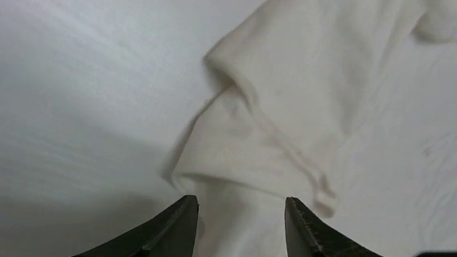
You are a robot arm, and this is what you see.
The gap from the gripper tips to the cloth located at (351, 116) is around 0.15 metres.
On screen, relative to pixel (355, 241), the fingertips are higher.
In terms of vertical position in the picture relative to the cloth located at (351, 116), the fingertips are further down.
